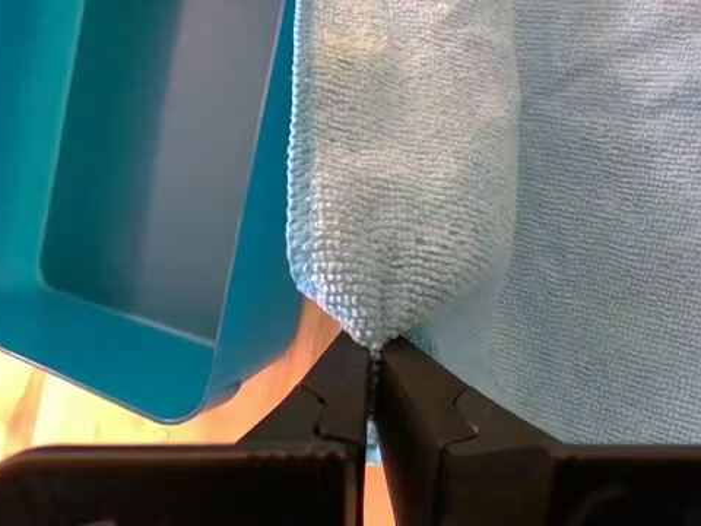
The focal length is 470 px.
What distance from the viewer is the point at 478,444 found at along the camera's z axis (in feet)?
0.189

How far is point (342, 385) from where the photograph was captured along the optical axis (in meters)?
0.074

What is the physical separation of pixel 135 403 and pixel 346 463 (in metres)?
0.150

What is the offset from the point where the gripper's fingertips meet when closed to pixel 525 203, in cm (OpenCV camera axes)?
(5.8, -4.2, 6.7)

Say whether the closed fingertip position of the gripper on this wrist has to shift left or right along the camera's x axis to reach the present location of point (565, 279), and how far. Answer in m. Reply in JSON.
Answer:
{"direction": "right", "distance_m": 0.071}

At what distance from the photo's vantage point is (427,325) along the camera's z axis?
0.099 m

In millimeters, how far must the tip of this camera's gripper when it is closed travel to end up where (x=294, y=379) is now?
108

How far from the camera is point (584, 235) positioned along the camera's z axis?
169mm

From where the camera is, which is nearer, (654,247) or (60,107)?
(654,247)

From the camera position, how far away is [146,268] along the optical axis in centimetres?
23.9

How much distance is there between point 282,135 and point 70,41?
0.630 ft

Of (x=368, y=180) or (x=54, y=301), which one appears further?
(x=54, y=301)

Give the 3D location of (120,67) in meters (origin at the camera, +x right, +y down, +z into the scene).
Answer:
(-0.124, -0.105, 0.250)

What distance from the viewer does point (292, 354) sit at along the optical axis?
20.8cm

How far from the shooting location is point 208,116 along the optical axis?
9.02 inches

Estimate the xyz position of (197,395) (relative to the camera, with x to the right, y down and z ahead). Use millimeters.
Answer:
(-57, 49, 173)

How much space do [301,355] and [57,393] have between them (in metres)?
0.158

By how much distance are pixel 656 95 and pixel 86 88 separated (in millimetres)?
272

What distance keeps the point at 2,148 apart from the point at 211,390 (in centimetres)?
19.5

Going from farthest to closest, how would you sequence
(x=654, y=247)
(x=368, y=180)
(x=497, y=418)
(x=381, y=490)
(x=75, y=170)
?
(x=75, y=170)
(x=381, y=490)
(x=654, y=247)
(x=368, y=180)
(x=497, y=418)

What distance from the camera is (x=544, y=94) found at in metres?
0.176

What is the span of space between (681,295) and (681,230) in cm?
2.2

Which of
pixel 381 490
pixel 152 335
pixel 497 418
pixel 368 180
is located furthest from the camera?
pixel 152 335

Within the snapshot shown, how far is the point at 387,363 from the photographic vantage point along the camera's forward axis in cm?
8.5

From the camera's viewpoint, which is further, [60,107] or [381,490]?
[60,107]

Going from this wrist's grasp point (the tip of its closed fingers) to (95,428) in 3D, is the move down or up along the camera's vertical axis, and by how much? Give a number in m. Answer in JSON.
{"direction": "down", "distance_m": 0.070}

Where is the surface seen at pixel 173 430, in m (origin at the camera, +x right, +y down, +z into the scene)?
(-0.089, 0.083, 0.231)
